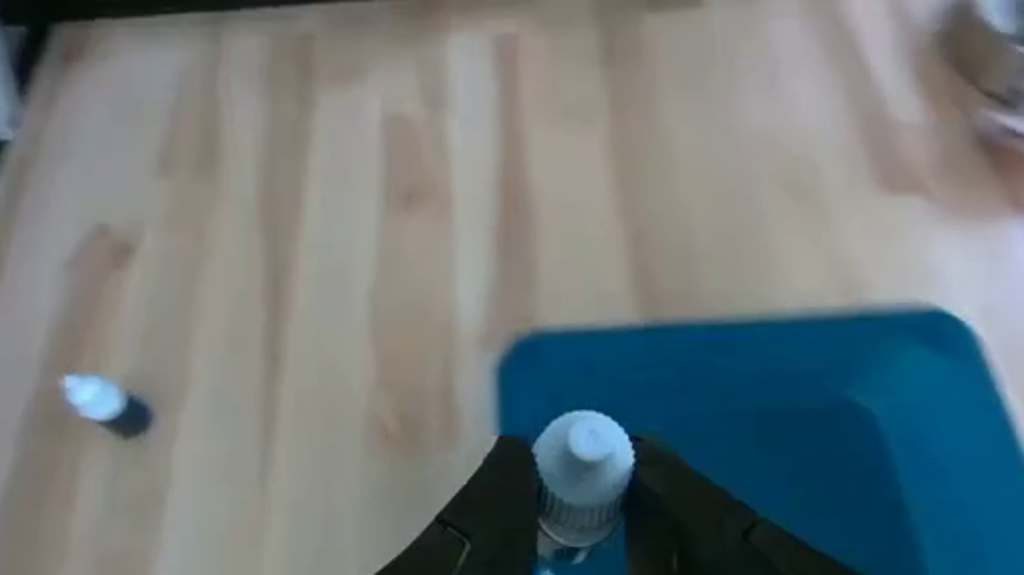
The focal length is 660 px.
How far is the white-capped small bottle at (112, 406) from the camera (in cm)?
29.6
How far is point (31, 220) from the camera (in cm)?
37.3
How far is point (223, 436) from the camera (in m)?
0.311
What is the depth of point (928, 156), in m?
0.375
